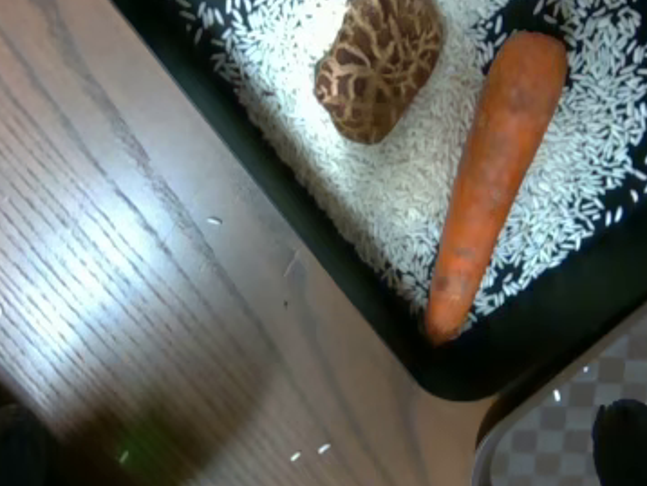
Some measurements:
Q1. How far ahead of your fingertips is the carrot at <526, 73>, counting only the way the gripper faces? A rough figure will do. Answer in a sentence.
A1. The approach-axis offset between the TCP and the carrot at <526, 73> is 15 cm.

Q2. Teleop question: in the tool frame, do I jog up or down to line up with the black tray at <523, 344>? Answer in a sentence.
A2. In the gripper's own frame, the vertical direction toward the black tray at <523, 344> is down.

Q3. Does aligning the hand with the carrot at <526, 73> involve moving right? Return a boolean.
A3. True

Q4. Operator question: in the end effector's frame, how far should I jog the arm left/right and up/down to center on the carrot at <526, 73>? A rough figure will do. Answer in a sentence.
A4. The in-plane displacement from the gripper axis to the carrot at <526, 73> amounts to 8 cm to the right and 3 cm up.

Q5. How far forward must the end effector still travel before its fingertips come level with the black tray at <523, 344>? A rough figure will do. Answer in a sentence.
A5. The black tray at <523, 344> lies ahead of the gripper tips, along the gripper axis, by 14 cm.

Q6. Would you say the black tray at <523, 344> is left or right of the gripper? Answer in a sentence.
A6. To line up with the black tray at <523, 344>, the gripper must shift right.

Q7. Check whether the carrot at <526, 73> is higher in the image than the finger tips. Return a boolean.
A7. True.

